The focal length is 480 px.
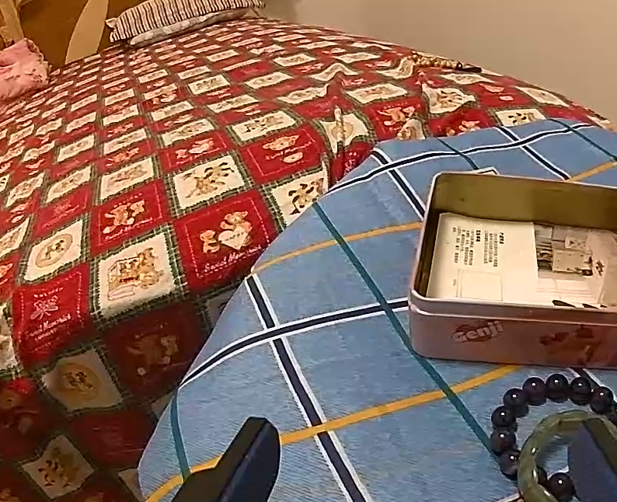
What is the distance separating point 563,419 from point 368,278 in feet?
0.555

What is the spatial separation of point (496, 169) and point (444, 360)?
0.768ft

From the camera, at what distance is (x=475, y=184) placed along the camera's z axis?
35.7cm

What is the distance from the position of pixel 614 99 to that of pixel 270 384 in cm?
151.2

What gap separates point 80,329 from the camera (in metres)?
0.393

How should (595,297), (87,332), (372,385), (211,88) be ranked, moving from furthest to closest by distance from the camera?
(211,88), (87,332), (595,297), (372,385)

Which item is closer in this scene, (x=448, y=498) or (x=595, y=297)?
(x=448, y=498)

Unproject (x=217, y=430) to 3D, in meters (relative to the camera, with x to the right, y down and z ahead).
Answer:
(-0.053, 0.096, 0.248)

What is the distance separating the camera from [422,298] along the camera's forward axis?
0.253m

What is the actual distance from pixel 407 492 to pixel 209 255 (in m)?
0.286

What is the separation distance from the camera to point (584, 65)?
1315mm

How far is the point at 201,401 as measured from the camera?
0.269m

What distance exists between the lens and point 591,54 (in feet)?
4.161

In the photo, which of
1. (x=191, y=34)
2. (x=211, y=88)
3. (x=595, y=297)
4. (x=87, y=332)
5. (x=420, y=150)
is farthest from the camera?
(x=191, y=34)

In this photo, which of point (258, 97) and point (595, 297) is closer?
point (595, 297)

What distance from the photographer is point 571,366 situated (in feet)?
0.805

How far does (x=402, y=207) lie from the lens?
15.65 inches

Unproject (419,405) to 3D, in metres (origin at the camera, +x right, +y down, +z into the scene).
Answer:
(0.059, 0.084, 0.246)

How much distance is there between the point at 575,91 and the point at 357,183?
4.495 ft

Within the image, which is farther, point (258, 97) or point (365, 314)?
point (258, 97)

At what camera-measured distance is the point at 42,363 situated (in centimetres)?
39.3

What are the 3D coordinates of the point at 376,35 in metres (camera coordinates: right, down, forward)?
(0.307, -1.150, 2.347)

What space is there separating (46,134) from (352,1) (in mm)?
1913
